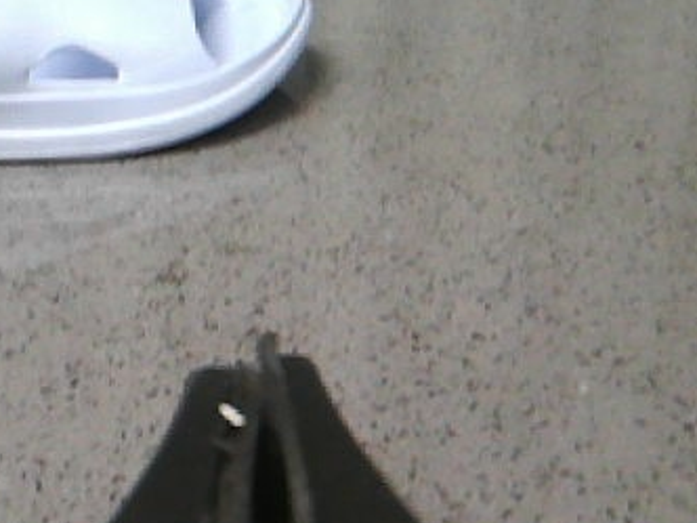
Operator: In this picture, how far from the camera is the surface at (475, 257)?
Robot: 29.8 centimetres
Operator: Find the depth of the surface at (586, 463).
Robot: 23.2 centimetres
Operator: Report the depth value at the surface at (349, 272).
Robot: 29.2 centimetres
